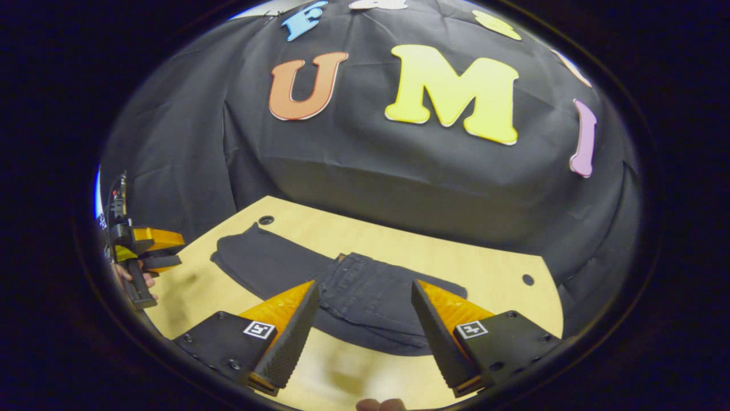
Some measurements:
the waist near <373, 294> depth from viewpoint - 12 inches
range the waist near <373, 294> to the spot at pixel <389, 80> - 22 inches
estimated depth of the cuffs near <242, 251> - 14 inches
depth to the jeans near <342, 285> - 13 inches
